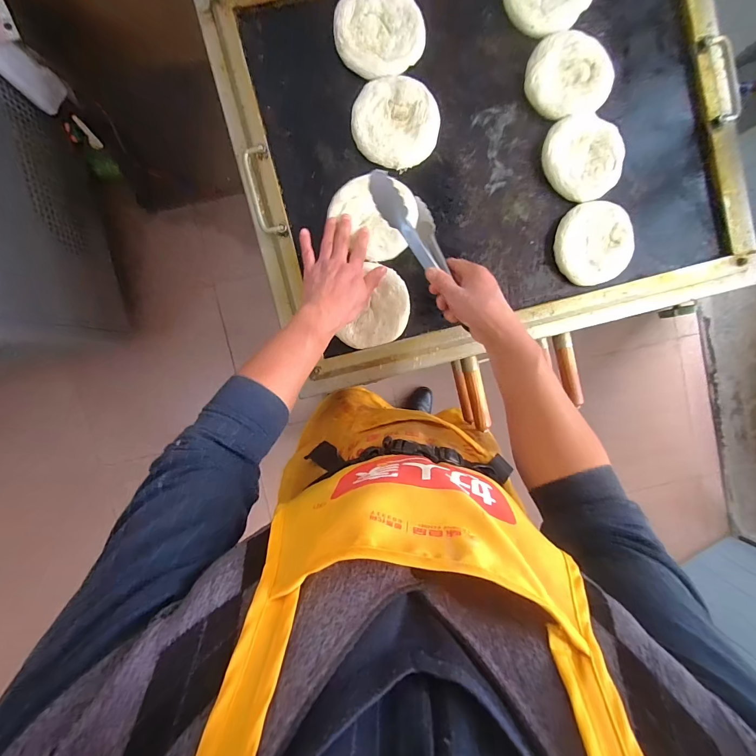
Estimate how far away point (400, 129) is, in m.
0.560
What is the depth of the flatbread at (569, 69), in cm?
57.5
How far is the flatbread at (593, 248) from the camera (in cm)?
59.3
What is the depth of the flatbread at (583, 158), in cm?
58.7
